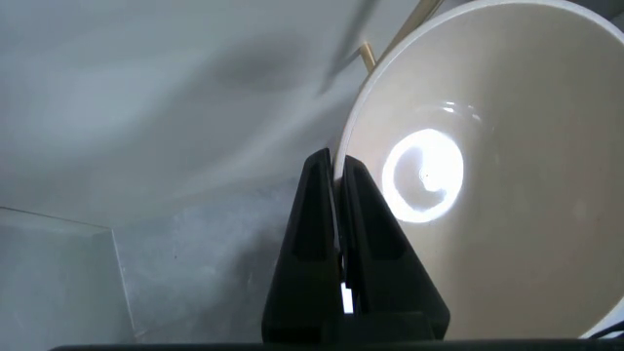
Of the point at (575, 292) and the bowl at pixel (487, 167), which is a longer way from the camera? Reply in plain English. My answer is the bowl at pixel (487, 167).
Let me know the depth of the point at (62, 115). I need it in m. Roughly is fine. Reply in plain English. Roughly 0.21 m from the viewpoint.
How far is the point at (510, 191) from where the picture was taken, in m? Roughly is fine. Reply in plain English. The point at (510, 191) sits about 0.18 m away.
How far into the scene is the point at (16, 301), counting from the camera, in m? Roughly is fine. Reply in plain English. Somewhere near 0.40 m.
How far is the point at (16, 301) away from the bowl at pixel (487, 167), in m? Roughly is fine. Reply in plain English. Roughly 0.55 m.
